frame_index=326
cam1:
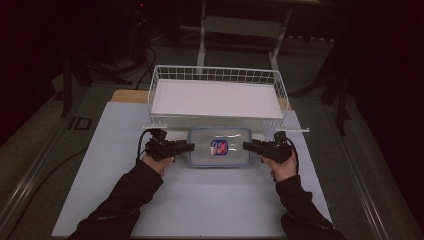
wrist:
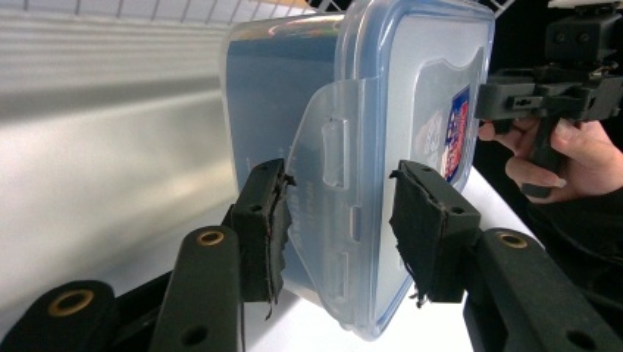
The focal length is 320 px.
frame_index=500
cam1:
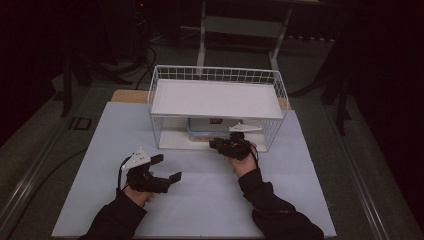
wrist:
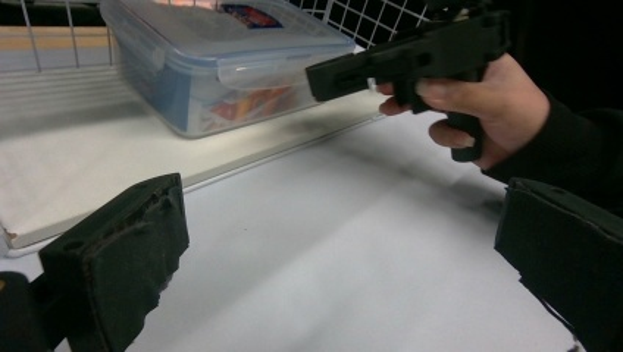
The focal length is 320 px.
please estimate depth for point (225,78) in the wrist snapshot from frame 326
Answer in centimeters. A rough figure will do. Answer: From the lens, point (225,78) in the wrist snapshot from frame 326 is about 13 centimeters away.
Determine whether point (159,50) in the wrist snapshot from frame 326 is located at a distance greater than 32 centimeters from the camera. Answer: No
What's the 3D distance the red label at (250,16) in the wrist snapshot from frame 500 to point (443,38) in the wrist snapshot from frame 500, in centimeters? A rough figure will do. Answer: The direct distance between the red label at (250,16) in the wrist snapshot from frame 500 and point (443,38) in the wrist snapshot from frame 500 works out to 16 centimeters.
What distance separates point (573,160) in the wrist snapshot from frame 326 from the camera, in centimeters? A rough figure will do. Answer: The range from the camera to point (573,160) in the wrist snapshot from frame 326 is 25 centimeters.
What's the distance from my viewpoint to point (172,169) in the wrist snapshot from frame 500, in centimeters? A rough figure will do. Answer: The distance from the camera to point (172,169) in the wrist snapshot from frame 500 is 21 centimeters.
